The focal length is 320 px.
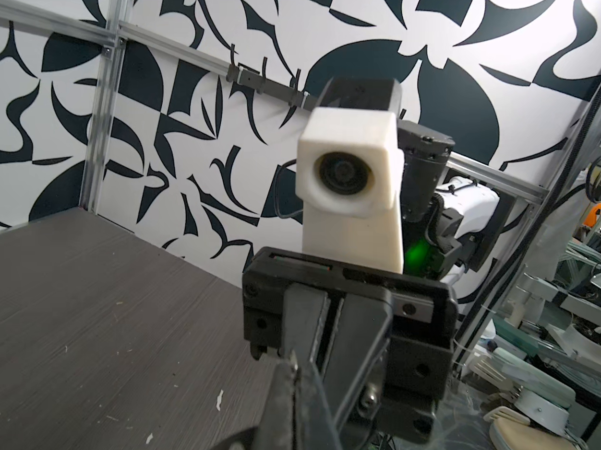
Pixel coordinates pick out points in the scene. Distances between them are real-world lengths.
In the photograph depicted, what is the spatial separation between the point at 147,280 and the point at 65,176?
356mm

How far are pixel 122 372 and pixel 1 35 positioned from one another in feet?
1.938

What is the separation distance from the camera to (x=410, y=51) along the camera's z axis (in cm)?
64.6

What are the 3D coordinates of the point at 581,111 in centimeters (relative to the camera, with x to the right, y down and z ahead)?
(54.0, -20.6, 61.8)

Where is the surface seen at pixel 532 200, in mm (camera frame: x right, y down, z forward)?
(468, -50, 660)

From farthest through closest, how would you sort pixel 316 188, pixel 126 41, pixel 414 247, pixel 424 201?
pixel 126 41
pixel 414 247
pixel 424 201
pixel 316 188

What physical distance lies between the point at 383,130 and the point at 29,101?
2.689ft

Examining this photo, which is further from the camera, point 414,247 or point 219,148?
point 219,148

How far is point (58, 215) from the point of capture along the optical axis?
0.775m

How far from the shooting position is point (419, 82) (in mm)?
660

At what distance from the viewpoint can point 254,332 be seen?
0.173 metres

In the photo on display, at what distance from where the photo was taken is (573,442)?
693 mm

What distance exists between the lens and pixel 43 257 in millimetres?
646

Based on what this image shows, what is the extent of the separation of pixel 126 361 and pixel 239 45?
63.0 centimetres

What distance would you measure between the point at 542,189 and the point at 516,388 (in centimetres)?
41.6

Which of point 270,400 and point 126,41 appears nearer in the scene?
point 270,400

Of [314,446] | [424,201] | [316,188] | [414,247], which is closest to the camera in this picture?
[314,446]

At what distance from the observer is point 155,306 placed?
0.643 metres

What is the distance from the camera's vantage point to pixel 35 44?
0.597 metres

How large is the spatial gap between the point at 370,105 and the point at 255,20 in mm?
704

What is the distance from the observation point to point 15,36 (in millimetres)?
558

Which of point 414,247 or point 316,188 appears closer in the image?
point 316,188

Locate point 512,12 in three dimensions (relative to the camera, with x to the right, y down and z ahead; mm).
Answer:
(404, -381, 595)
